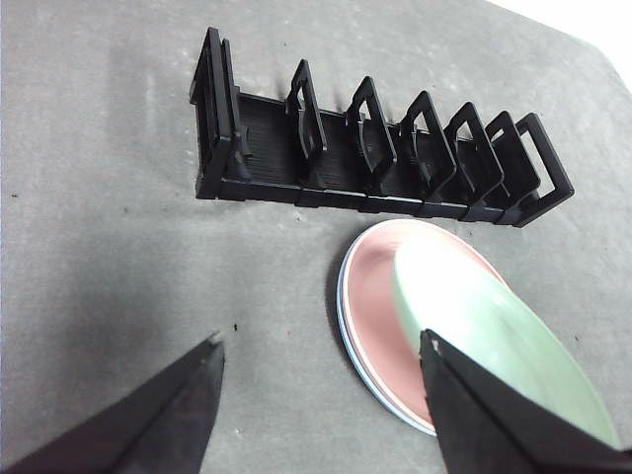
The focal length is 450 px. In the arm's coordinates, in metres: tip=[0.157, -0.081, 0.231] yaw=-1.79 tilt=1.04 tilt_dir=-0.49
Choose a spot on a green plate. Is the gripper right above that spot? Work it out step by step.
Green plate: at (446, 295)
Spot straight below the gripper: (184, 466)
Gap right in the image ≈ 0.226 m
Gap up in the image ≈ 0.164 m
Image right, in the arm's axes = (cos(yaw), sin(yaw)) = (cos(-1.79), sin(-1.79)) = (-0.217, -0.976)
Image up, in the arm's axes = (-sin(yaw), cos(yaw)) = (0.976, -0.217)
Move = gap right × image right + gap up × image up = 0.226 × (-0.217, -0.976) + 0.164 × (0.976, -0.217) = (0.111, -0.256) m
Goal = tip + move = (0.157, -0.081) + (0.111, -0.256) = (0.268, -0.337) m
Distance to move = √(0.111² + (-0.256)²) = 0.279 m
Lined up (within 0.02 m)? 0.279 ≥ 0.02, so no
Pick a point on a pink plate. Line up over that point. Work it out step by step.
Pink plate: at (369, 321)
Spot straight below the gripper: (184, 466)
Gap right in the image ≈ 0.137 m
Gap up in the image ≈ 0.122 m
Image right, in the arm's axes = (cos(yaw), sin(yaw)) = (cos(-1.79), sin(-1.79)) = (-0.217, -0.976)
Image up, in the arm's axes = (-sin(yaw), cos(yaw)) = (0.976, -0.217)
Move = gap right × image right + gap up × image up = 0.137 × (-0.217, -0.976) + 0.122 × (0.976, -0.217) = (0.089, -0.160) m
Goal = tip + move = (0.157, -0.081) + (0.089, -0.160) = (0.246, -0.241) m
Distance to move = √(0.089² + (-0.160)²) = 0.183 m
Already lined up (within 0.02 m)? 0.183 ≥ 0.02, so no
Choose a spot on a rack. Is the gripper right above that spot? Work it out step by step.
Rack: at (288, 150)
Spot straight below the gripper: (184, 466)
Gap right in the image ≈ 0.048 m
Gap up in the image ≈ 0.278 m
Image right, in the arm's axes = (cos(yaw), sin(yaw)) = (cos(-1.79), sin(-1.79)) = (-0.217, -0.976)
Image up, in the arm's axes = (-sin(yaw), cos(yaw)) = (0.976, -0.217)
Move = gap right × image right + gap up × image up = 0.048 × (-0.217, -0.976) + 0.278 × (0.976, -0.217) = (0.261, -0.107) m
Goal = tip + move = (0.157, -0.081) + (0.261, -0.107) = (0.418, -0.188) m
Distance to move = √(0.261² + (-0.107)²) = 0.282 m
Lined up (within 0.02 m)? 0.282 ≥ 0.02, so no
